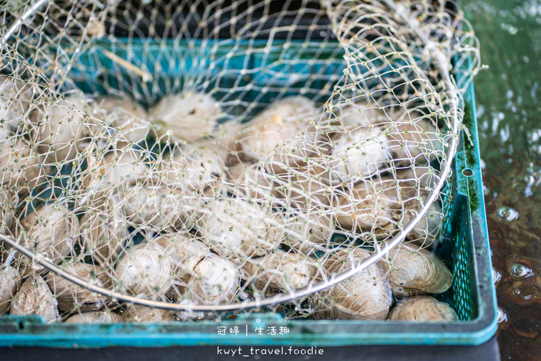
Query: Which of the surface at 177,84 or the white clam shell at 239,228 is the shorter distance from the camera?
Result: the white clam shell at 239,228
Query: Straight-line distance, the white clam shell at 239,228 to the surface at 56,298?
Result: 18.4 cm
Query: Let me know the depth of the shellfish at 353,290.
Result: 49.6 cm
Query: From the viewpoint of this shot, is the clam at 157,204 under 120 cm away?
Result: yes
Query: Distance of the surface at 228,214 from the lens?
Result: 53.0 cm
